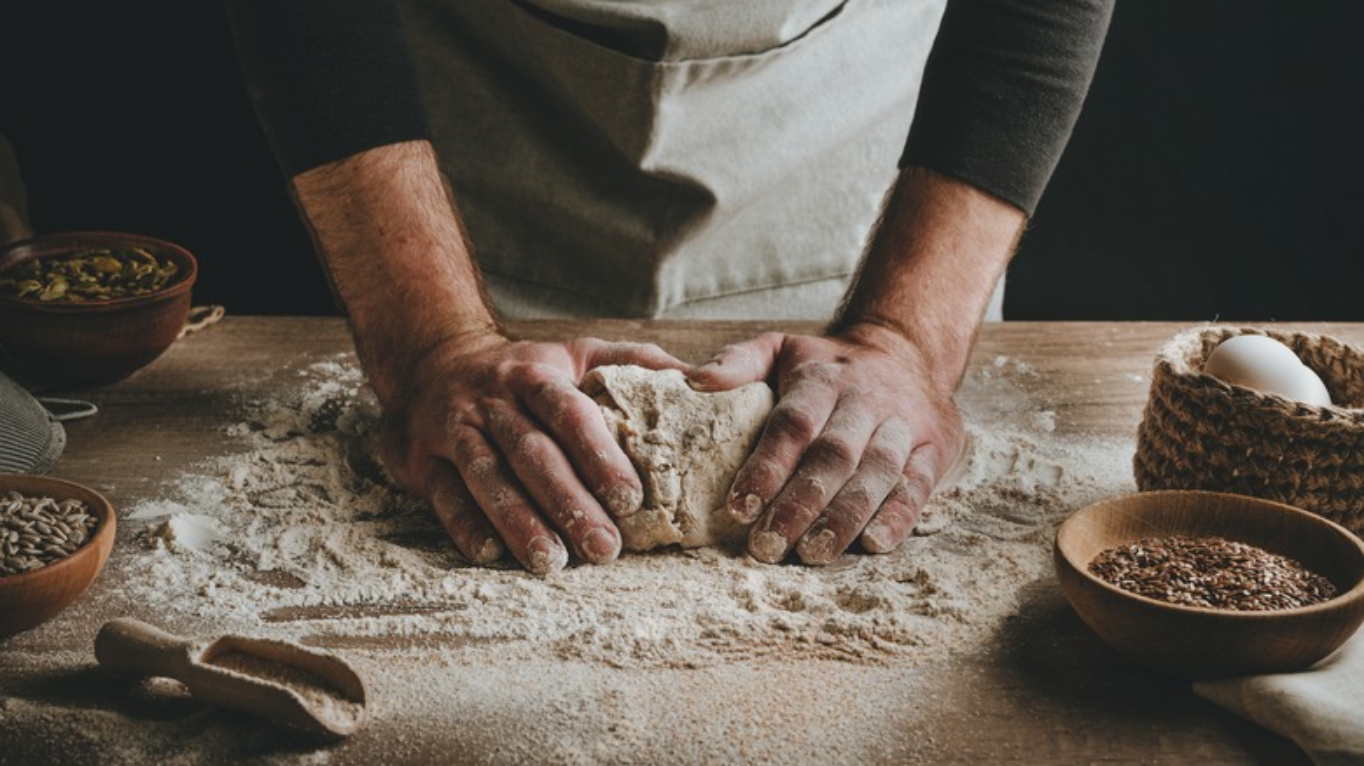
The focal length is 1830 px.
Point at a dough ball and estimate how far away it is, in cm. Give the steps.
Position in the image: (679, 452)
Opposite edges: (658, 371), (705, 544)
Span in the image = √((705 − 658)² + (544 − 371)²) = 179 px
Physical span ≈ 9.0 cm
Depth = focal length × physical span ÷ span in the image = 1830 × 9.0 ÷ 179 = 92.0 cm
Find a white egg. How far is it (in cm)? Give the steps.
Position in the image: (1266, 369)
Opposite edges: (1212, 350), (1329, 394)
Span in the image = √((1329 − 1212)² + (394 − 350)²) = 125 px
Physical span ≈ 6.0 cm
Depth = focal length × physical span ÷ span in the image = 1830 × 6.0 ÷ 125 = 87.8 cm
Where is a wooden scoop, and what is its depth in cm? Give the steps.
Position in the image: (242, 674)
Opposite edges: (95, 639), (364, 705)
Span in the image = √((364 − 95)² + (705 − 639)²) = 277 px
Physical span ≈ 11.9 cm
Depth = focal length × physical span ÷ span in the image = 1830 × 11.9 ÷ 277 = 78.6 cm
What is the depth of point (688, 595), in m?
0.87
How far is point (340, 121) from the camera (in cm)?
101.1
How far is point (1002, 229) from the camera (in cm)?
106.3
